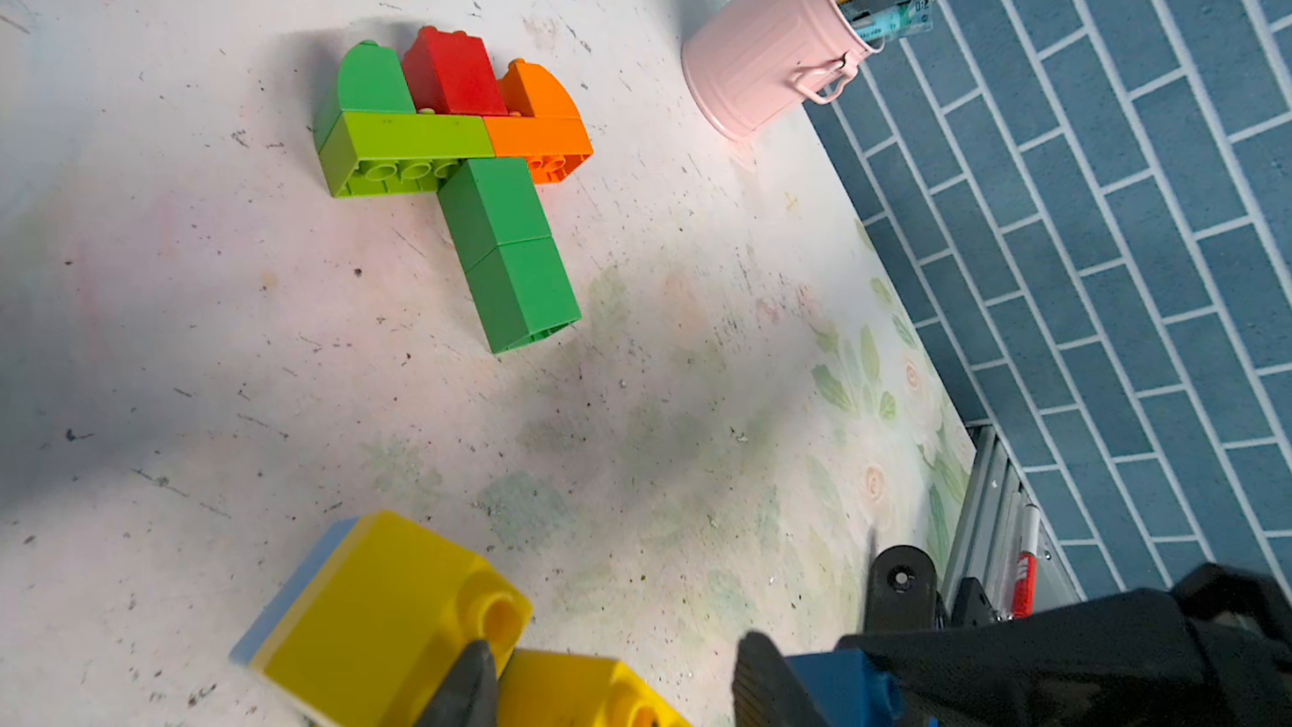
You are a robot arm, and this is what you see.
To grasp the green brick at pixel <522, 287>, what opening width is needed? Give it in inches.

1.7 in

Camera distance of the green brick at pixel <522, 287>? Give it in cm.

25.8 cm

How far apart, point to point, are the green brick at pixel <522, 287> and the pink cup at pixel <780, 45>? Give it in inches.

10.8 in

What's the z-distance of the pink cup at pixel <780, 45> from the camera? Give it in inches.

16.2 in

